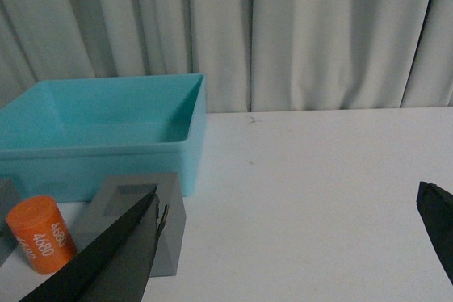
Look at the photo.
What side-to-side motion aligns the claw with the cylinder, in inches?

9.2 inches left

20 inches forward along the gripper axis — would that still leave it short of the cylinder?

no

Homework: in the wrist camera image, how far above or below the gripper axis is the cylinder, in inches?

7.3 inches down

